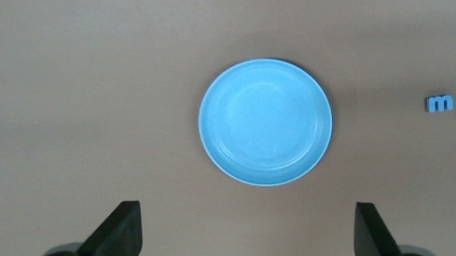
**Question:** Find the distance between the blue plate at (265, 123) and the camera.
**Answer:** 563 mm

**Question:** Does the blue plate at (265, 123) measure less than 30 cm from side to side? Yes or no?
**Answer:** yes

